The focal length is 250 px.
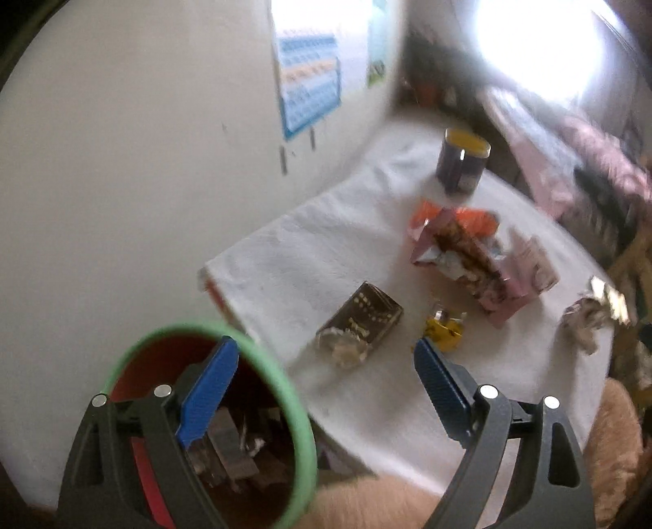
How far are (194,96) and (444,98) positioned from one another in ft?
7.65

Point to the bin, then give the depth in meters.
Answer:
(304,427), 0.166 meters

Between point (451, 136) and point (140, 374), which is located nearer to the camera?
point (140, 374)

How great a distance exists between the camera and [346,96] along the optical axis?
2.659 ft

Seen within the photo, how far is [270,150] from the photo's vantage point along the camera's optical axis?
1.778 ft

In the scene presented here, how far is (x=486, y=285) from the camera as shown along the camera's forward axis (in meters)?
0.22

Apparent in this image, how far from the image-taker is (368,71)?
90.5 cm

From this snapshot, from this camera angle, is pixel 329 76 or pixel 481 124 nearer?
pixel 329 76

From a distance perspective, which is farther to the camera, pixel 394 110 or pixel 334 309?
pixel 394 110

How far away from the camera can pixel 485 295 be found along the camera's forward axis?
222 mm

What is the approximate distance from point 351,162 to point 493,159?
78.8 cm

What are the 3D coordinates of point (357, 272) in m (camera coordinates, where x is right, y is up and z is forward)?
(0.036, 0.002, 0.281)

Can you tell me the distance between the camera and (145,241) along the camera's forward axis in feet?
1.03

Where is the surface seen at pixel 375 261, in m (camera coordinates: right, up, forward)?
(0.058, 0.016, 0.290)

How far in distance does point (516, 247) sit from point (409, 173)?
21.9 cm

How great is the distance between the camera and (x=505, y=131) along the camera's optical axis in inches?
30.87

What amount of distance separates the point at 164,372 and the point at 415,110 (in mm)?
2417

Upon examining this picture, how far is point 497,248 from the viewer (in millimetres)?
270
